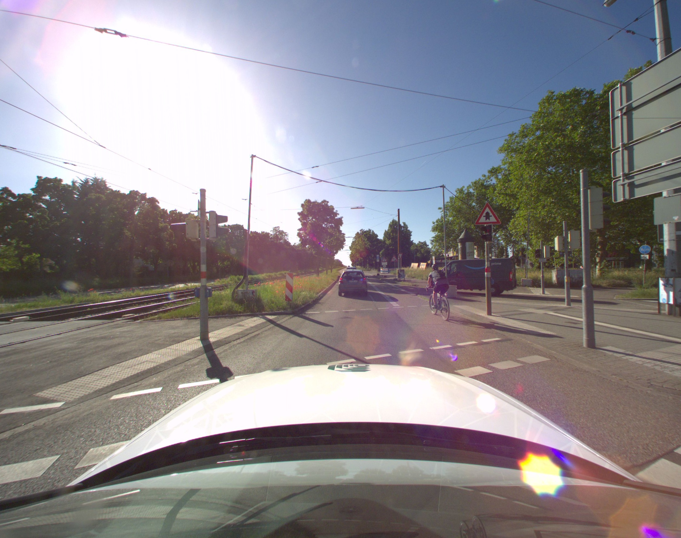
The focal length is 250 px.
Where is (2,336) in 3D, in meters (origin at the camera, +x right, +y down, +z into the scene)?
(-7.98, 1.59, 5.94)

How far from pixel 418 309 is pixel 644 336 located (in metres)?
5.71

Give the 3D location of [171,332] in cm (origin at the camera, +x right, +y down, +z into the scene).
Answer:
(-415, 155, 610)

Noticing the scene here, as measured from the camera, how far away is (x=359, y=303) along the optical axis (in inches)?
452

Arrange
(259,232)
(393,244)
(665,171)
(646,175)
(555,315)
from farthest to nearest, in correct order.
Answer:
(259,232)
(393,244)
(555,315)
(646,175)
(665,171)

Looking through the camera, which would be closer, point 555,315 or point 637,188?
point 637,188

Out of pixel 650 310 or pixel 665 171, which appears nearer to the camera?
pixel 665 171

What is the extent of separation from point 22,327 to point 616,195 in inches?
651

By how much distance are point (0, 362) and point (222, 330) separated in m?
3.42

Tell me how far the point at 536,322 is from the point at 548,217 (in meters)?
19.1

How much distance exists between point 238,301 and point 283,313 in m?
2.07

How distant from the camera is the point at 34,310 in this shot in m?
9.87

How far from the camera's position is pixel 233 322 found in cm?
735

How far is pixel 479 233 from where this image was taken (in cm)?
5008

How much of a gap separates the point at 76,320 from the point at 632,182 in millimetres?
16139

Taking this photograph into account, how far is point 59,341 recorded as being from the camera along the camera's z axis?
17.4 feet

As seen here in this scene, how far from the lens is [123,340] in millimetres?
5404

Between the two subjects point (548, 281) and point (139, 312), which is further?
point (548, 281)

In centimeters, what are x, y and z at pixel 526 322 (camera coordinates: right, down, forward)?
(521, 157, 731)

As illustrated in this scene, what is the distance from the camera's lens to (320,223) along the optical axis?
28.1 m

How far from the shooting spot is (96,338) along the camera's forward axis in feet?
18.3

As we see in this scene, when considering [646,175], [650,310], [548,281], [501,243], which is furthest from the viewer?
[501,243]

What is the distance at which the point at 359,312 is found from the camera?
9061mm
